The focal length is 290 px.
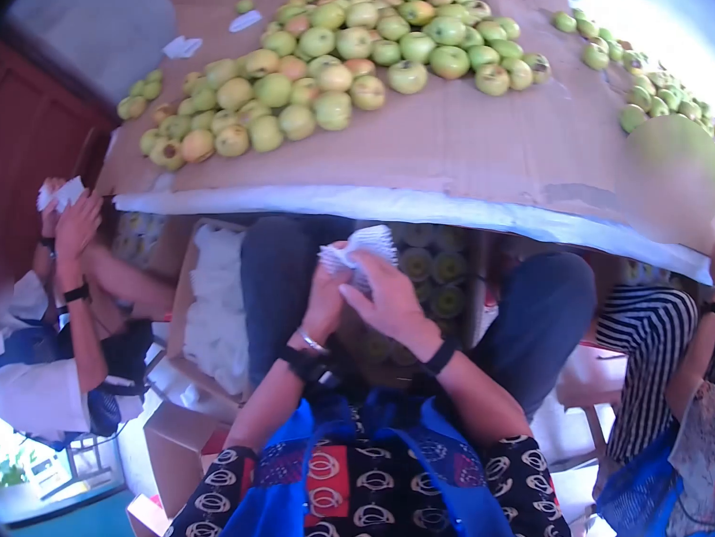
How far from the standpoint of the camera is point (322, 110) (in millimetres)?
405

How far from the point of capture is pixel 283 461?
0.243m

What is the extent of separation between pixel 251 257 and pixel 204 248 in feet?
1.182

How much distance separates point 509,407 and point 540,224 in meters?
0.265

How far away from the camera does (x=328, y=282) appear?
390 millimetres

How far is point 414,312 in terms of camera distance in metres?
0.364

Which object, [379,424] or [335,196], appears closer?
[379,424]

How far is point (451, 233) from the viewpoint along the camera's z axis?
27.58 inches

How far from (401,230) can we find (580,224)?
44.0 centimetres

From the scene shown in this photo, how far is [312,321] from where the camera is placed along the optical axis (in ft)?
1.250

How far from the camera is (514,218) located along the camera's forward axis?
0.377m

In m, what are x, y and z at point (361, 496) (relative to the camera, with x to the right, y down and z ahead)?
(0.002, 0.211, 0.210)

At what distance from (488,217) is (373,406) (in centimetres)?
30.8

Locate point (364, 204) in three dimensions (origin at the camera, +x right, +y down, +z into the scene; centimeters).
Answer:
(1.0, -9.7, 43.6)

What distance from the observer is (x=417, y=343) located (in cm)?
35.4

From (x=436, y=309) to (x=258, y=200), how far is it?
0.465 metres

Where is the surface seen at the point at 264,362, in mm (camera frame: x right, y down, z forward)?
(-135, 134, 388)

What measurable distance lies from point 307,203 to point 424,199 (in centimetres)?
18.1

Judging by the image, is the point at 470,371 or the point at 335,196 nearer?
the point at 470,371

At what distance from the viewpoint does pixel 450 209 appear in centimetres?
40.4
